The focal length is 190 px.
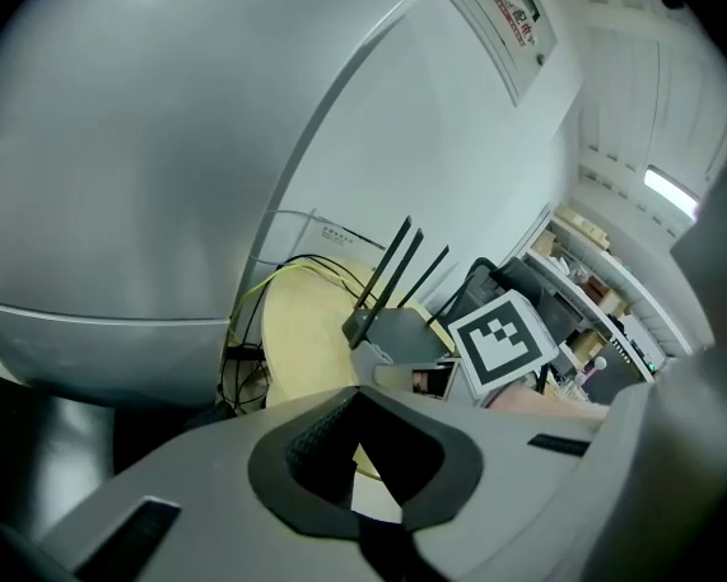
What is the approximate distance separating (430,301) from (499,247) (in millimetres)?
656

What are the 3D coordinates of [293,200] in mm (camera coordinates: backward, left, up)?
(-474, 190, 246)

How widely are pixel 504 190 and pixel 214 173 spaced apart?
3.804ft

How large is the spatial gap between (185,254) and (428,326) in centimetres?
49.8

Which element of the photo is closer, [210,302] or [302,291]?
[210,302]

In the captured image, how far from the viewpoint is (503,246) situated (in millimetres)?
1360

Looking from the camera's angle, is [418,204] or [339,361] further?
[418,204]

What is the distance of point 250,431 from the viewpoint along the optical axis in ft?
0.19

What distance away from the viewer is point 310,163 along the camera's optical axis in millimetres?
424

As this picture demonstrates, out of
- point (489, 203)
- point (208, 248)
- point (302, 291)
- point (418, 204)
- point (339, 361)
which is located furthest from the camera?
point (489, 203)

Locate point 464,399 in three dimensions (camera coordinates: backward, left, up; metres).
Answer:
(-0.133, -0.081, -0.087)

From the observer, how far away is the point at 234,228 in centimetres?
17.9

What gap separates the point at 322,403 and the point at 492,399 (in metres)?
0.14

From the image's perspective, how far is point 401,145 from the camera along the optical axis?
474mm

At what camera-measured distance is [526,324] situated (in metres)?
0.12

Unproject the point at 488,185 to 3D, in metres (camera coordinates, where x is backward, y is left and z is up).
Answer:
(-0.716, -0.569, 0.478)

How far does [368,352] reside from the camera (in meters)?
0.26

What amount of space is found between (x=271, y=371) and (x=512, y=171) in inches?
47.87

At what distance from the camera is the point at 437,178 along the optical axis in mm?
598

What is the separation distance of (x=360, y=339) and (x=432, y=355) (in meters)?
0.18

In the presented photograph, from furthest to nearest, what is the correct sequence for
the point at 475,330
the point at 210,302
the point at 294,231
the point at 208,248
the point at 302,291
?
the point at 294,231, the point at 302,291, the point at 210,302, the point at 208,248, the point at 475,330

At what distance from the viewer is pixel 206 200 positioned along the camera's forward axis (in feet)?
0.47

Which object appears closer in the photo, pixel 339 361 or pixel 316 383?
pixel 316 383
